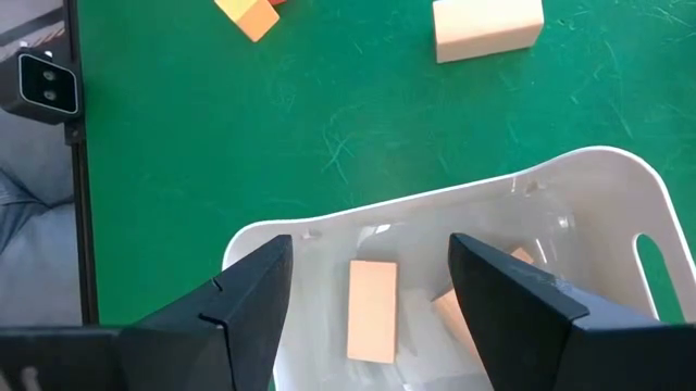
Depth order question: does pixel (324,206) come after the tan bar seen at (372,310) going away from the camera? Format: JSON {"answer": true}
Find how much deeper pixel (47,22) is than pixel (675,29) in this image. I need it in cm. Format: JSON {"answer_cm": 13.8}
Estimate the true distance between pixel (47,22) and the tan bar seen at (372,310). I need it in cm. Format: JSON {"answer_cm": 41.2}
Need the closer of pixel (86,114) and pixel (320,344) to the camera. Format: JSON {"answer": "pixel (320,344)"}
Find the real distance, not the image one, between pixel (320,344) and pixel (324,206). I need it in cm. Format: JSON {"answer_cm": 9.5}
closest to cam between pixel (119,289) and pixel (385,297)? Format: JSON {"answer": "pixel (385,297)"}
